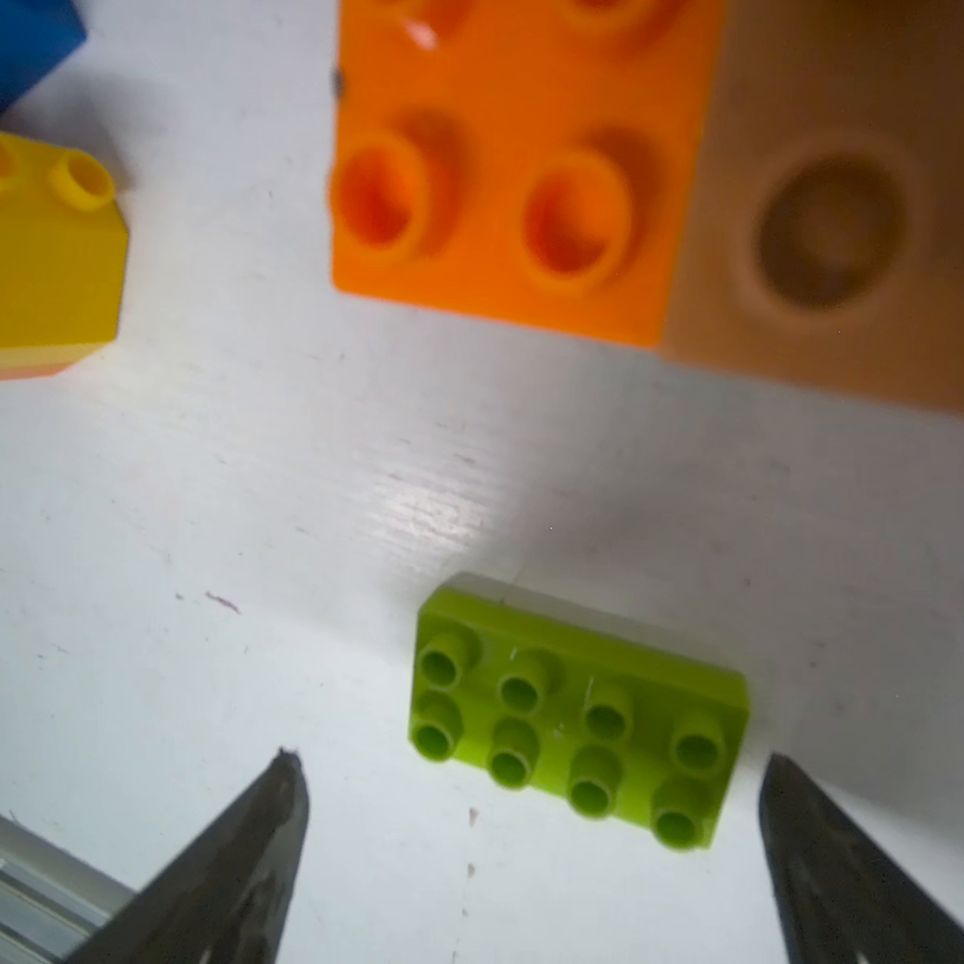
Are the gripper fingertips closer than 1 inch to the lime plate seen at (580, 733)? Answer: Yes.
